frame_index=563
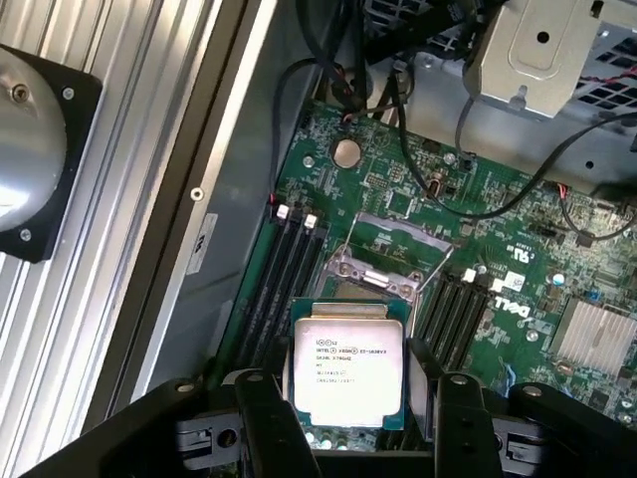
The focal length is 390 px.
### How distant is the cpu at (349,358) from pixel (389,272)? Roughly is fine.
14 cm

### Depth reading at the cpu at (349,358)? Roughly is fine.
14 cm

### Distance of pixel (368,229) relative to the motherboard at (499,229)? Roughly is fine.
9 cm

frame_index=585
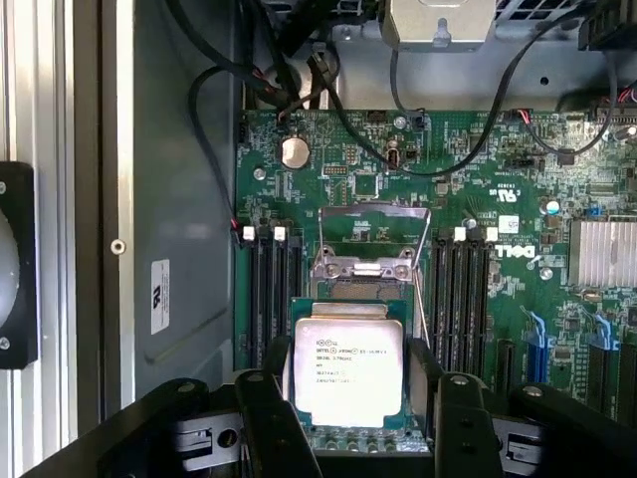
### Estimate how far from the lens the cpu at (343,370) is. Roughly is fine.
14 cm

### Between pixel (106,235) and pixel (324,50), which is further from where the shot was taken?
pixel (324,50)

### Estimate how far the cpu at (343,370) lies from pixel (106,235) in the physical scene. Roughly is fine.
9 cm

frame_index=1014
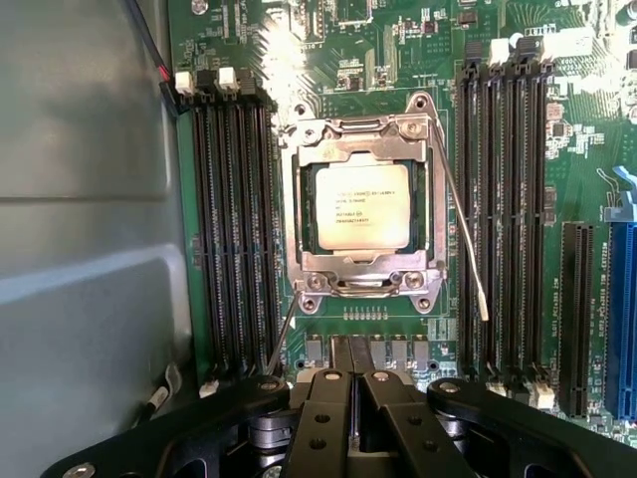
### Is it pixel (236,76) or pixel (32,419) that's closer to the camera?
pixel (32,419)

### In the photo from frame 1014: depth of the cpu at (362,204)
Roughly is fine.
18 cm

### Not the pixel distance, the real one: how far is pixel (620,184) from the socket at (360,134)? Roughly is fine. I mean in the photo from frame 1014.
12 cm

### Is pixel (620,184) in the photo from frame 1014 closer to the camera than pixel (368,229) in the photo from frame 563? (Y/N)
Y

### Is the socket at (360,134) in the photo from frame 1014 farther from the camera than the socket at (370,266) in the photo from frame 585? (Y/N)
N

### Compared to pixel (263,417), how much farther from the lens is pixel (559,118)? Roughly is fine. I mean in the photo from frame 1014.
7 cm

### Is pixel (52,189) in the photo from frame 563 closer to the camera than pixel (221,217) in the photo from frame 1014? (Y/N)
N

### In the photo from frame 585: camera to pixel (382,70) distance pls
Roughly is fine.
27 cm

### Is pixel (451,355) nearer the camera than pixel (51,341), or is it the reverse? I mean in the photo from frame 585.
pixel (451,355)

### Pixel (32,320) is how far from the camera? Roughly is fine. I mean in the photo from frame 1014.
11 cm

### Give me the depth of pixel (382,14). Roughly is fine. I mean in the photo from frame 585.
20 cm

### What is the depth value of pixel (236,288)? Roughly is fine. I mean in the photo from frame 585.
27 cm

